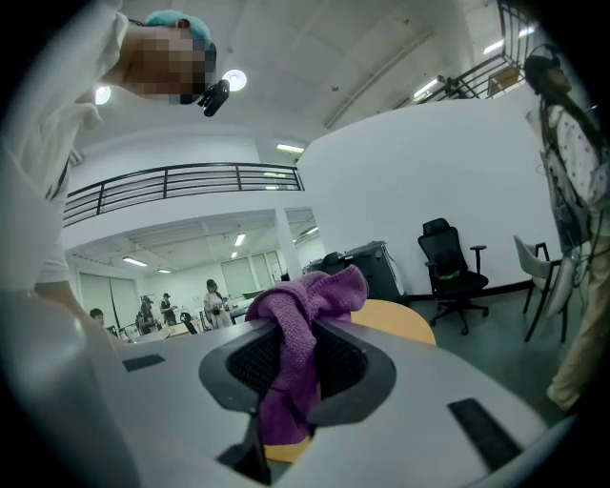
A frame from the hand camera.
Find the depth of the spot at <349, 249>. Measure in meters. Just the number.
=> 2.67
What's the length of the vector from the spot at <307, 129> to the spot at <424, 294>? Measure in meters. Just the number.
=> 5.89
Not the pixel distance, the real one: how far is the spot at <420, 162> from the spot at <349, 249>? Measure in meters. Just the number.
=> 1.84
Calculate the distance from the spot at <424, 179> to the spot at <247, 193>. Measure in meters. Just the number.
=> 2.99
